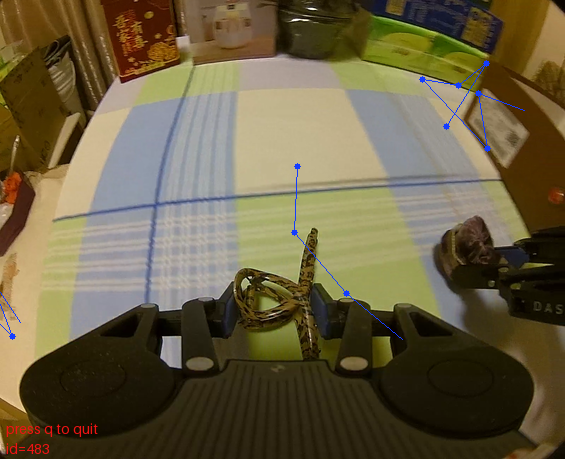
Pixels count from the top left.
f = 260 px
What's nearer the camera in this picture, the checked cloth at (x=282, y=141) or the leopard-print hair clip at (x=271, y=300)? the leopard-print hair clip
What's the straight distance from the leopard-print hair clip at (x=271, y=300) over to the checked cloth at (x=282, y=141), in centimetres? 16.2 centimetres
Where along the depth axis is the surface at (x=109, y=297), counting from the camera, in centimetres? 16.8 centimetres
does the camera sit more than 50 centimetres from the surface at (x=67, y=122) yep
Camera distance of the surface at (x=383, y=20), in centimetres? 30.3 centimetres
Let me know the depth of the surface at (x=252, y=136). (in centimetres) 25.9 centimetres
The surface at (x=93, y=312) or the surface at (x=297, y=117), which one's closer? the surface at (x=93, y=312)
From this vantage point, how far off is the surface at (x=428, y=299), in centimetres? 17.5 centimetres
